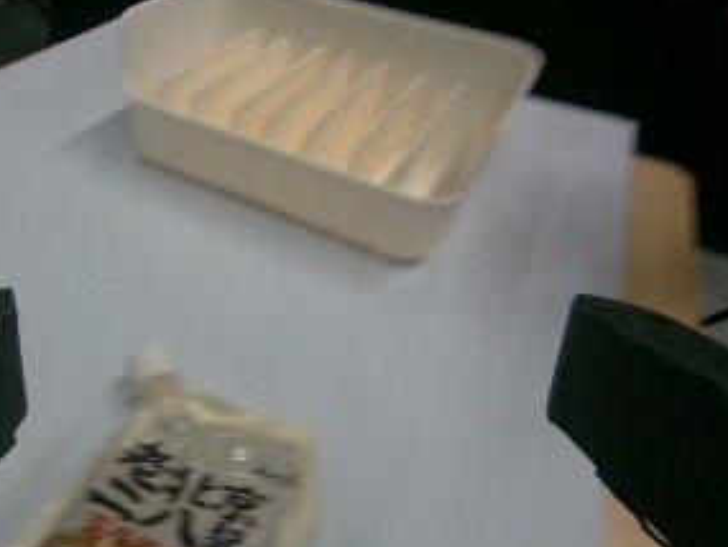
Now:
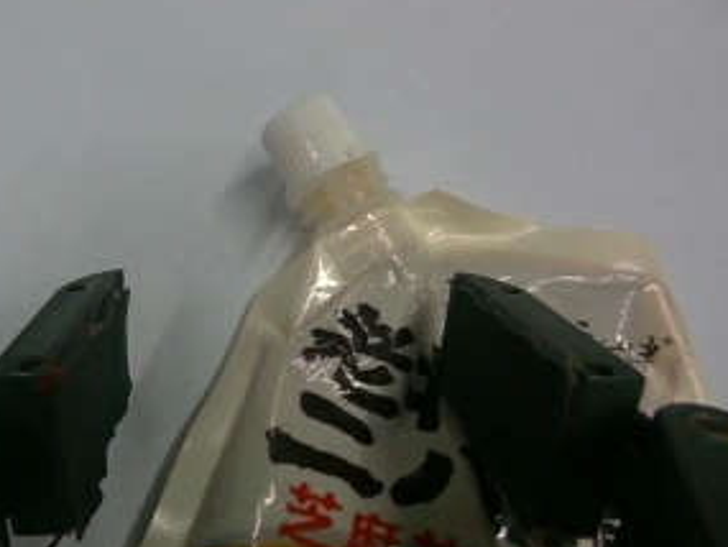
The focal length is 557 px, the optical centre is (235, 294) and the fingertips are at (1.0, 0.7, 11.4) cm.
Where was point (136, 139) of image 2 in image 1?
[71, 353]
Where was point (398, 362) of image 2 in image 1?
[164, 469]
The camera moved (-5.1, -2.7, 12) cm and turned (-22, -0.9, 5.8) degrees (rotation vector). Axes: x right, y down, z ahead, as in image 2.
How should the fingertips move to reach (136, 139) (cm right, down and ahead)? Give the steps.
Same point in image 1: (71, 353)
Lens distortion: small
Corrected for the turn = (71, 353) rotated by (22, 0.9, -5.8) degrees = (72, 152)
Disparity in x = 72 − 136 = -64 px
Pixels from centre = 72 − 235 = -163 px
Depth = (focal length × move right − pixels from centre × move ahead) ÷ disparity = (557 × (-5.1) − (-163) × 12) ÷ (-64) = (-2840.7 − (-1956)) ÷ (-64) = -884.7 ÷ (-64) = 13.8 cm
Right of the camera = (x − centre x) × depth ÷ focal length = (136 − 235) × 13.8 ÷ 557 = -2.5 cm
Down from the camera = (y − centre y) × depth ÷ focal length = (139 − 294) × 13.8 ÷ 557 = -3.8 cm
Offset = (right, down, depth) − fingertips = (-2.5, -3.8, 13.8) − (1.0, 0.7, 11.4) = (-3.5, -4.5, 2.4) cm
Between the fingers? no
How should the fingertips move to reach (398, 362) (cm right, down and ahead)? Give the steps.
Same point in image 1: (164, 469)
Lens distortion: small
Corrected for the turn = (164, 469) rotated by (22, 0.9, -5.8) degrees = (183, 255)
Disparity in x = 183 − 398 = -215 px
Pixels from centre = 183 − 235 = -52 px
Depth = (focal length × move right − pixels from centre × move ahead) ÷ disparity = (557 × (-5.1) − (-52) × 12) ÷ (-215) = (-2840.7 − (-624)) ÷ (-215) = -2216.7 ÷ (-215) = 10.3 cm
Right of the camera = (x − centre x) × depth ÷ focal length = (398 − 235) × 10.3 ÷ 557 = 3.0 cm
Down from the camera = (y − centre y) × depth ÷ focal length = (362 − 294) × 10.3 ÷ 557 = 1.3 cm
Offset = (right, down, depth) − fingertips = (3.0, 1.3, 10.3) − (1.0, 0.7, 11.4) = (2.0, 0.6, -1.1) cm
Between the fingers? maybe
